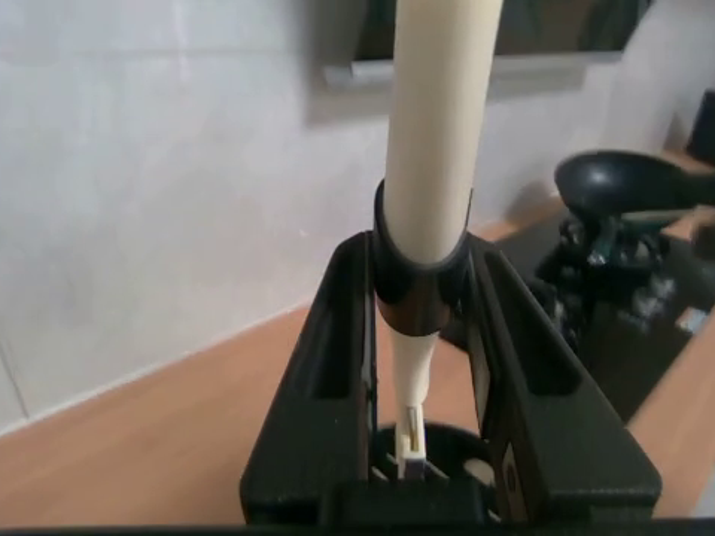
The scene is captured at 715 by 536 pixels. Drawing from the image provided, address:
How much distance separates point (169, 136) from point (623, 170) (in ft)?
2.983

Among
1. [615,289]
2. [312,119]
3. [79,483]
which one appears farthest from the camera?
[615,289]

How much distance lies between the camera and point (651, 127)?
1354 millimetres

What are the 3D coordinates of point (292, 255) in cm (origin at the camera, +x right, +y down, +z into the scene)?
(-9.8, -1.9, 75.5)

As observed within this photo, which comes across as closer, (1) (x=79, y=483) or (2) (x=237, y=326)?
(1) (x=79, y=483)

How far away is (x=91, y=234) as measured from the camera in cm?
58.9

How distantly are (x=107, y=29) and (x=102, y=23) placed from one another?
0.046ft

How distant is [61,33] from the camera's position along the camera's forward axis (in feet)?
1.503

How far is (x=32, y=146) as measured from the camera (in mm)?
510

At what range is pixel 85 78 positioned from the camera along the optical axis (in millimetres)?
513

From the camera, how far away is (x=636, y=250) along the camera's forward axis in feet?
2.957

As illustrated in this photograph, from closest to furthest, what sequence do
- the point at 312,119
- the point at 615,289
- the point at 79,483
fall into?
the point at 79,483
the point at 312,119
the point at 615,289

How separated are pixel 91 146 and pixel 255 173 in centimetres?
19.5

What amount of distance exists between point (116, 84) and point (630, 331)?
78.2 centimetres

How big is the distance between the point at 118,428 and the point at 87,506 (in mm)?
108

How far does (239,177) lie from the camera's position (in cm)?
66.2

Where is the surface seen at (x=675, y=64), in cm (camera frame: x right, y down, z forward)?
(87.8, -56.1, 129.1)

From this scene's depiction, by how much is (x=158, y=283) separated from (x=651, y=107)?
1333mm

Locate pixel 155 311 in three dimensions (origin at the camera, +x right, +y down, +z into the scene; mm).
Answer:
(-280, 61, 690)

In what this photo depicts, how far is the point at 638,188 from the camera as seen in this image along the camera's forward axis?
999 mm

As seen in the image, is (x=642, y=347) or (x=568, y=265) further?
(x=568, y=265)

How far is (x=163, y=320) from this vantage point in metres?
0.694

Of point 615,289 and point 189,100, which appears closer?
point 189,100
